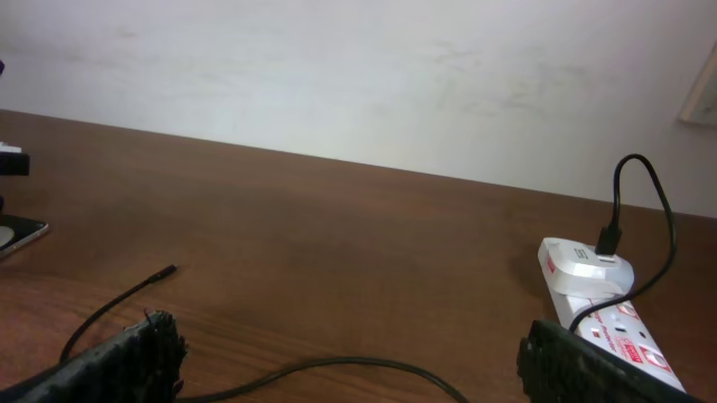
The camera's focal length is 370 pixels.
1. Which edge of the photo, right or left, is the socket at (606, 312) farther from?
left
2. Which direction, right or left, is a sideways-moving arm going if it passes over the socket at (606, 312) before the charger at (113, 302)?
left
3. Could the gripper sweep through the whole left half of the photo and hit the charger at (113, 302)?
yes
